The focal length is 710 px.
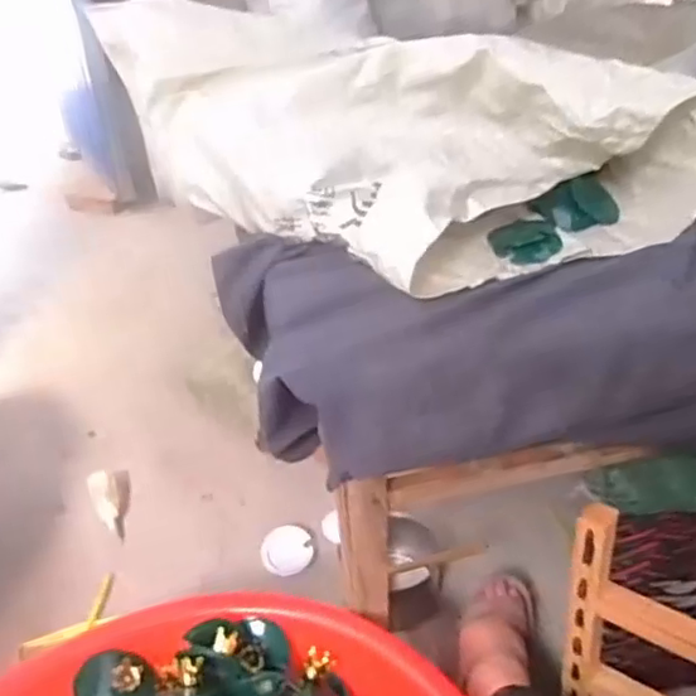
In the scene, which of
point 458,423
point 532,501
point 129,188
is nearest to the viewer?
point 458,423

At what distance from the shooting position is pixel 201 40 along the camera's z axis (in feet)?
3.965

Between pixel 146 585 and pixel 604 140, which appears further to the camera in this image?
pixel 146 585

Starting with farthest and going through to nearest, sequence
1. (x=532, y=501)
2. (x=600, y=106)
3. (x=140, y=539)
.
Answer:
(x=140, y=539), (x=532, y=501), (x=600, y=106)

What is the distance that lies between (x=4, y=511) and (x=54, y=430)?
0.191 m

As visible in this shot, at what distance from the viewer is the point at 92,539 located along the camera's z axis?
3.757 feet

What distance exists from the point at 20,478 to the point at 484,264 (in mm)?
1008

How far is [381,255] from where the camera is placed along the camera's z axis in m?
0.710

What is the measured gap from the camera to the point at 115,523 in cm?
115.4

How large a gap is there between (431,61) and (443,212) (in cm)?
24.8

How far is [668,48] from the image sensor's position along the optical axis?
1.126 metres

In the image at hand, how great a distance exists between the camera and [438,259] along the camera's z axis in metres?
0.786

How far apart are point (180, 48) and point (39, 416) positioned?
76.3 cm

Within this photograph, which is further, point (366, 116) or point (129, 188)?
point (129, 188)

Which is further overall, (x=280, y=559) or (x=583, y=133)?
(x=280, y=559)

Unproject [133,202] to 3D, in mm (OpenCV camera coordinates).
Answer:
(-726, -492, 2405)

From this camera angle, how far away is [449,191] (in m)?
0.746

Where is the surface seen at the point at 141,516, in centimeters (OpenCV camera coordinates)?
(-34.0, 27.8, 117.4)

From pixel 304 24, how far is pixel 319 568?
1.890m

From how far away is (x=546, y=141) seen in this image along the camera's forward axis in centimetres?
87.5

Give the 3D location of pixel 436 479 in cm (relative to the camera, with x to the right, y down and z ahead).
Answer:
(9.0, 13.4, 72.3)

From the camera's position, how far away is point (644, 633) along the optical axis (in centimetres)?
67.7

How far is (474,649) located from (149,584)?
498 mm
